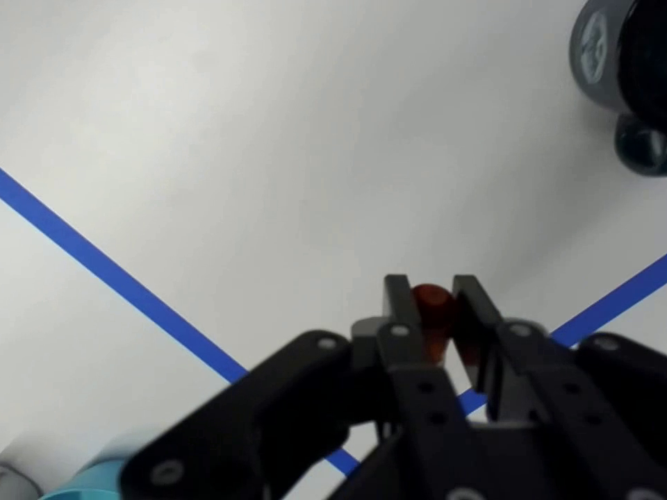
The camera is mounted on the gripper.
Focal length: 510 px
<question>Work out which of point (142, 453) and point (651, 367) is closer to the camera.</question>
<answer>point (142, 453)</answer>
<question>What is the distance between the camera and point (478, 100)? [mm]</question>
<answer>about 375 millimetres</answer>
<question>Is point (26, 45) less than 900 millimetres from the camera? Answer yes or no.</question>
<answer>yes</answer>
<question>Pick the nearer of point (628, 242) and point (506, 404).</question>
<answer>point (506, 404)</answer>
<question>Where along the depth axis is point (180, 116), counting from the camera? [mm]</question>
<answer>about 395 millimetres</answer>
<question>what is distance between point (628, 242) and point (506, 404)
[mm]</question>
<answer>about 360 millimetres</answer>
